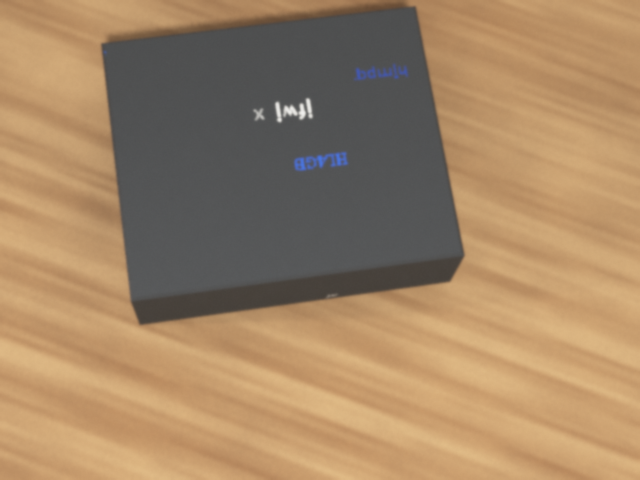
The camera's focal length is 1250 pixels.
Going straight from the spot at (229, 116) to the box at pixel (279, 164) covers 1.9 cm.
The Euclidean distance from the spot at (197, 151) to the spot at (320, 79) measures 3.8 cm.
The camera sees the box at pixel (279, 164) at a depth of 32.7 cm.
